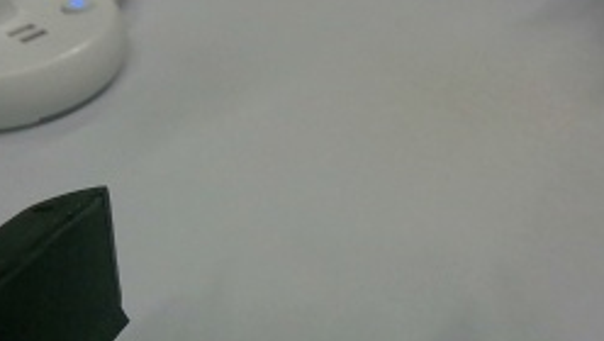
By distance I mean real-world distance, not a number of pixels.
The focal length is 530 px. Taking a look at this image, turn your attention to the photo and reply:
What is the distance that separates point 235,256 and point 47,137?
11.2cm

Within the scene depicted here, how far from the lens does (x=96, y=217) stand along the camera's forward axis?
0.273ft

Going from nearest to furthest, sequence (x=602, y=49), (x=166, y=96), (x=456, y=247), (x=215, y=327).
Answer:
(x=215, y=327) < (x=456, y=247) < (x=166, y=96) < (x=602, y=49)

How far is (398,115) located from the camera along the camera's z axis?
0.270 m

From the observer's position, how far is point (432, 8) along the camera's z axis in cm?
36.4

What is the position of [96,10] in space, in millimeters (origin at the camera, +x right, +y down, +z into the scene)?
(-104, -81, 276)

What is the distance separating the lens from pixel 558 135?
0.263 meters

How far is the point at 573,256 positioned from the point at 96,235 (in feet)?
0.613

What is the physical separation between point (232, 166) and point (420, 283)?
0.315ft

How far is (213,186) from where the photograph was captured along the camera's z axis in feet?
0.740

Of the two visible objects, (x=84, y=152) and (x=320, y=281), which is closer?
(x=320, y=281)

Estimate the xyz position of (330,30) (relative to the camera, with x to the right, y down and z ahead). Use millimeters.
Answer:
(18, -88, 334)

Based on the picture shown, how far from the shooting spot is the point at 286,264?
19.7 centimetres

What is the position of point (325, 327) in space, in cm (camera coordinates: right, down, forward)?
(0.8, 5.3, 17.7)

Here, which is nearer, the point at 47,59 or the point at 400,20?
the point at 47,59

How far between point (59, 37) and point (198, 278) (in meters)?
0.141

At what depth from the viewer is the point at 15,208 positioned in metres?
0.213

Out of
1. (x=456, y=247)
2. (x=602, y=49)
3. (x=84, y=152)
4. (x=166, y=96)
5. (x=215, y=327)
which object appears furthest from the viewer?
(x=602, y=49)

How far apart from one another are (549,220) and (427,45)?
14.8 centimetres

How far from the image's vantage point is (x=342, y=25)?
33.8cm

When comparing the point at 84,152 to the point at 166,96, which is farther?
the point at 166,96

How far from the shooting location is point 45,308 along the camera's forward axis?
7.2 cm

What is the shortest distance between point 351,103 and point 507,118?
0.268ft
